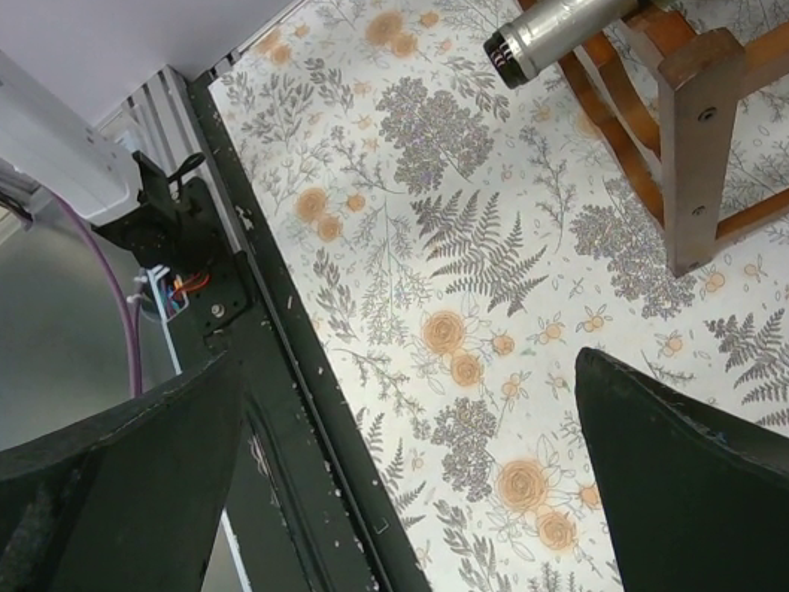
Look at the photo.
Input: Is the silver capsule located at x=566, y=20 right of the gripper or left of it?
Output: right
